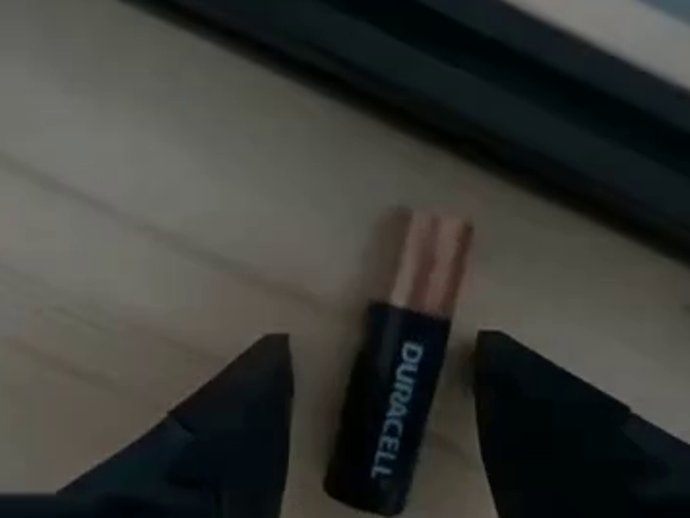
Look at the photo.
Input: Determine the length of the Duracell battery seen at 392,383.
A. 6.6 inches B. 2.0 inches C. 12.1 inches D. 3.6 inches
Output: B
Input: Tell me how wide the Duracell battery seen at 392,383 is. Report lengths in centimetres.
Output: 1.4 centimetres
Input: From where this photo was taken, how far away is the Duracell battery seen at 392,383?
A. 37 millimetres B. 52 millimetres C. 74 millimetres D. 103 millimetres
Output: D
